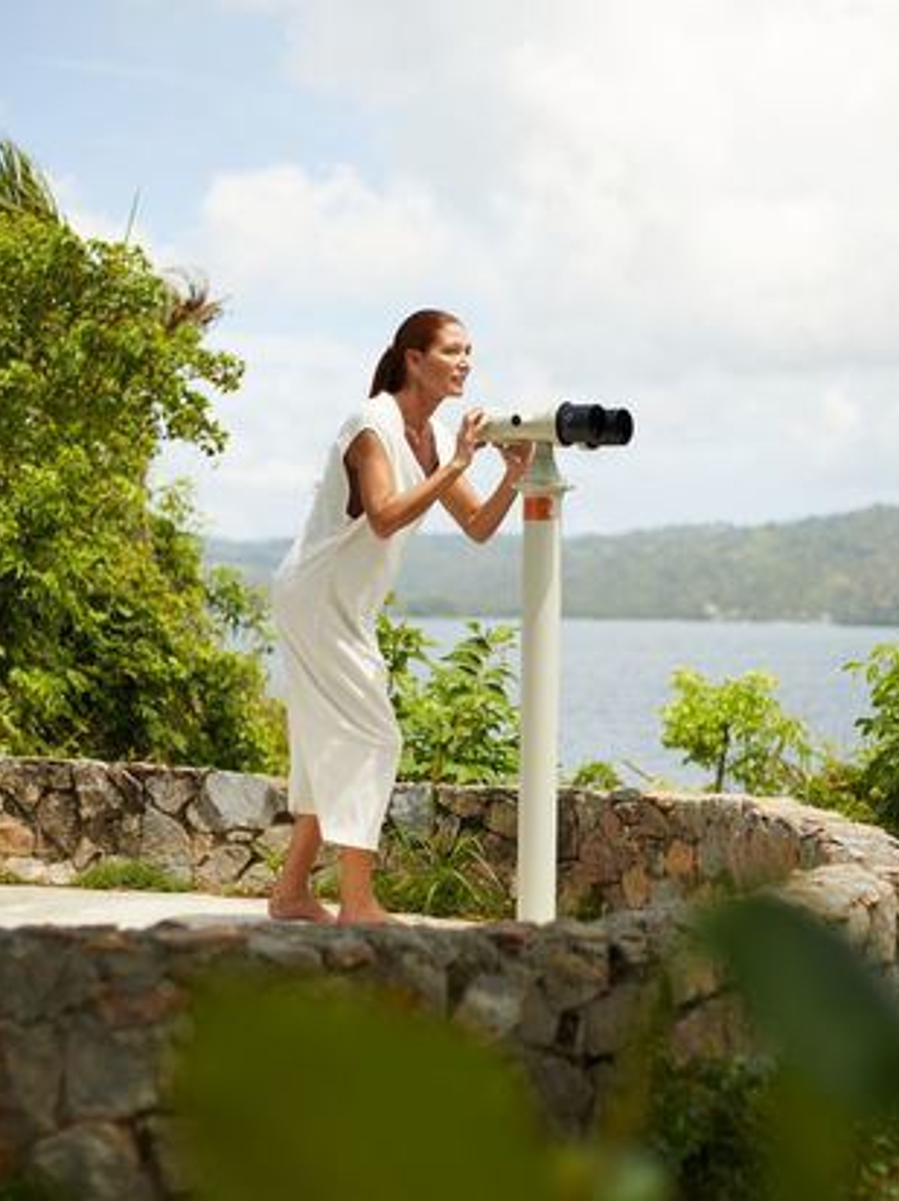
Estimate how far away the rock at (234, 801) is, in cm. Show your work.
Opposite edges: (195, 804), (283, 804)
Physical size ≈ 37.4 cm
Size in the image = 283 - 195 = 88 px
Focal length ≈ 1810 px
Depth = focal length × physical size / size in the image = 1810 × 37.4 / 88 = 769.2 cm
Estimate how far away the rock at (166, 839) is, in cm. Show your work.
Opposite edges: (147, 809), (187, 877)
Physical size ≈ 33.7 cm
Size in the image = √((187 - 147)² + (877 - 809)²) = 79 px
Depth = focal length × physical size / size in the image = 1810 × 33.7 / 79 = 772.1 cm
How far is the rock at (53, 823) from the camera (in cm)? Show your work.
Opposite edges: (57, 787), (57, 860)
Physical size ≈ 31.5 cm
Size in the image = 860 - 787 = 73 px
Depth = focal length × physical size / size in the image = 1810 × 31.5 / 73 = 781.0 cm
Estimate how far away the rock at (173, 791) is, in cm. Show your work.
Opposite edges: (145, 790), (196, 790)
Physical size ≈ 22.1 cm
Size in the image = 196 - 145 = 51 px
Depth = focal length × physical size / size in the image = 1810 × 22.1 / 51 = 784.3 cm
